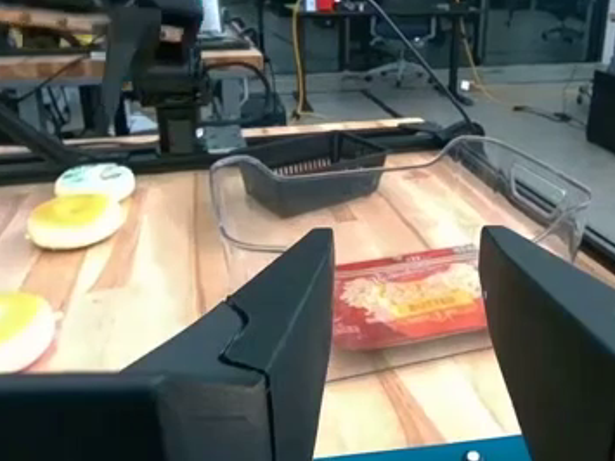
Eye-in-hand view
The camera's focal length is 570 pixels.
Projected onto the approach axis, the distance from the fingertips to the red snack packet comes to 24.9 cm.
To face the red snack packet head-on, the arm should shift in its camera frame down.
